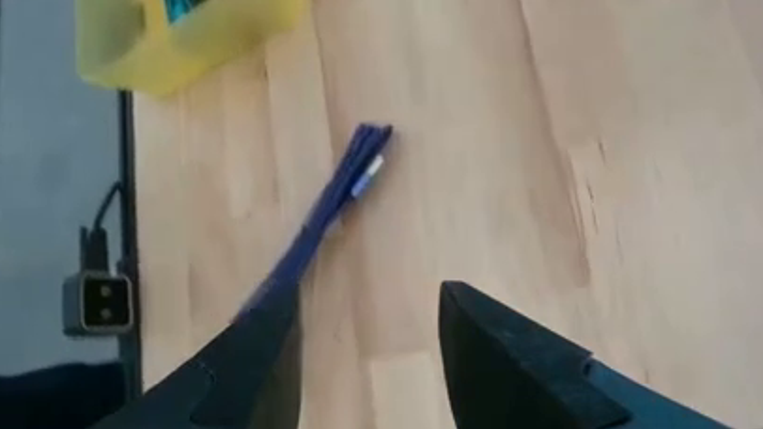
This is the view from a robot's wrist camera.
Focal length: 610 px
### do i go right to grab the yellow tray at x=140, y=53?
no

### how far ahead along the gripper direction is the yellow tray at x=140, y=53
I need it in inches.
Roughly 14.4 inches ahead of the tips.

